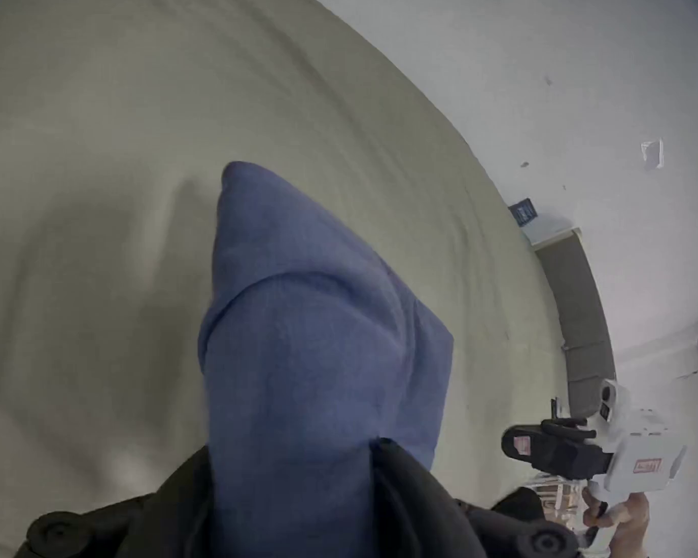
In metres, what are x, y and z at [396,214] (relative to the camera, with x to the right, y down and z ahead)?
(0.054, -0.072, 0.317)

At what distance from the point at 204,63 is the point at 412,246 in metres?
0.283

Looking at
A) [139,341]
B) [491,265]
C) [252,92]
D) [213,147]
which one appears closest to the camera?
[139,341]

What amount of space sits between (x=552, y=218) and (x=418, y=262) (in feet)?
5.297

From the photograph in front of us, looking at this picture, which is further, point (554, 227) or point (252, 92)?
point (554, 227)

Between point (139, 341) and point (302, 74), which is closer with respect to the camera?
point (139, 341)

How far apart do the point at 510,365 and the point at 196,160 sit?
573 millimetres

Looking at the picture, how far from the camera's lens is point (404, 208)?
1.103 ft

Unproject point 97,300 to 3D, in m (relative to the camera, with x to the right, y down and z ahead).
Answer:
(-0.118, 0.007, 0.100)

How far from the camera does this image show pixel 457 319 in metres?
0.350

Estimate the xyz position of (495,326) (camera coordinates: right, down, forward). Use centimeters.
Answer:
(26.0, 7.7, 46.6)

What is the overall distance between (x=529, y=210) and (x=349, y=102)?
1.468 metres

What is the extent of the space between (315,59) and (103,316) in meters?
0.431

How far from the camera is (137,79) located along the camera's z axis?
5.58 inches

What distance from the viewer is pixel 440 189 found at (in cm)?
47.1

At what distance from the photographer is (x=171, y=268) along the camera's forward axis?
5.23 inches

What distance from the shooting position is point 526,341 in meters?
0.643

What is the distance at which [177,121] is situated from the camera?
0.159 m

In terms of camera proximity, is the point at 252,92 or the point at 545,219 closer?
the point at 252,92

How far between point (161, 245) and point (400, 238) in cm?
23.4

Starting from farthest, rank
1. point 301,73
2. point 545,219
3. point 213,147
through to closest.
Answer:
point 545,219 → point 301,73 → point 213,147

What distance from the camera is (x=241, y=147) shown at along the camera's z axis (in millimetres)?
193

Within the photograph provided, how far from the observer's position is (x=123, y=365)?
0.100 metres
